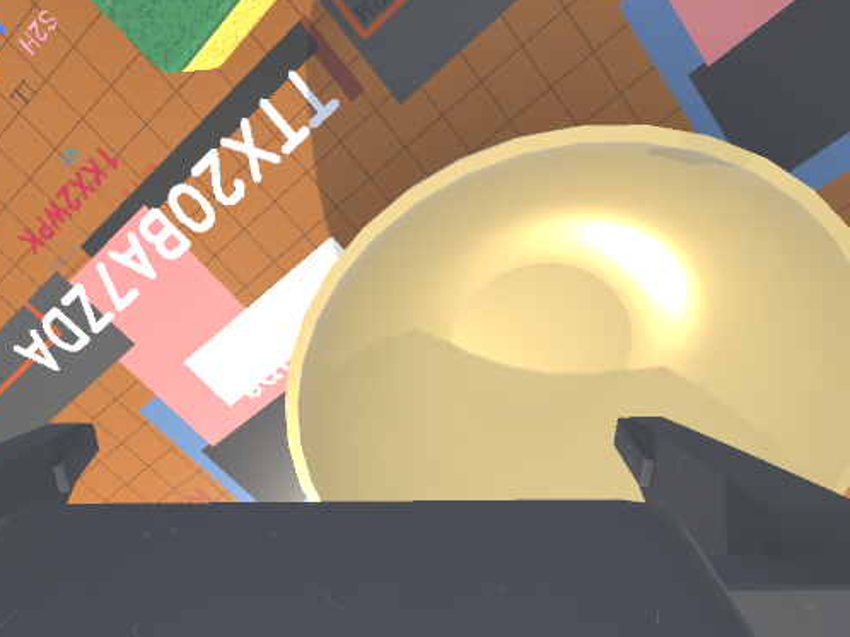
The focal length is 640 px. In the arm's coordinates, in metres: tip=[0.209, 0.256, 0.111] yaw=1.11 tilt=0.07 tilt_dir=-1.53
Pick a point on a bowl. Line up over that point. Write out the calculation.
Bowl: at (576, 323)
Going straight down, the gripper lands at: (372, 328)
Offset right in the image: about 0.057 m
Offset up in the image: about -0.003 m
Image right, in the arm's axes = (cos(yaw), sin(yaw)) = (cos(1.11), sin(1.11)) = (0.445, 0.896)
Image up, in the arm's axes = (-sin(yaw), cos(yaw)) = (-0.896, 0.445)
Move = offset right * image right + offset up * image up = 0.057 * (0.445, 0.896) + (-0.003) * (-0.896, 0.445) = (0.028, 0.050) m
New position = tip + move = (0.209, 0.256) + (0.028, 0.050) = (0.237, 0.306) m
Length of the move = sqrt(0.028^2 + 0.050^2) = 0.057 m
Lined up before moving (within 0.02 m)? 0.057 >= 0.02, so no
